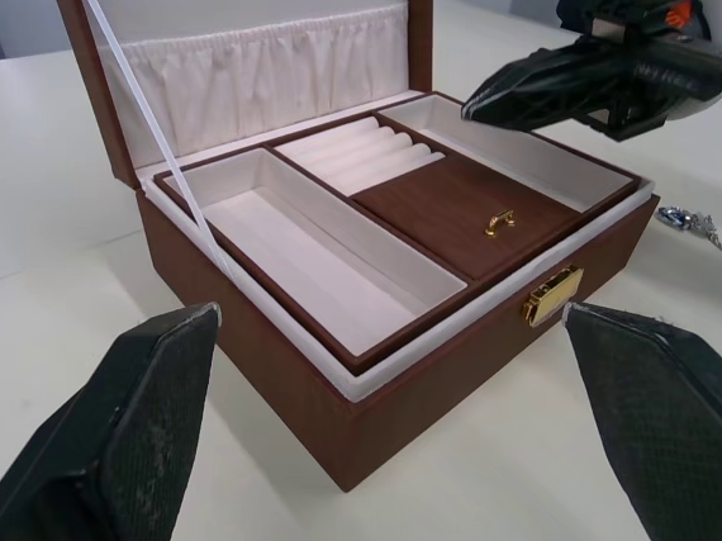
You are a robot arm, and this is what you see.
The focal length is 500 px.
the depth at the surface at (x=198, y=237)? 212 mm
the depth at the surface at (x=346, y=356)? 163 mm
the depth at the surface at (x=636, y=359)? 78 mm
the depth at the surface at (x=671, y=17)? 211 mm
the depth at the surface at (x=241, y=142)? 296 mm
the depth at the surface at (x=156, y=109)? 258 mm
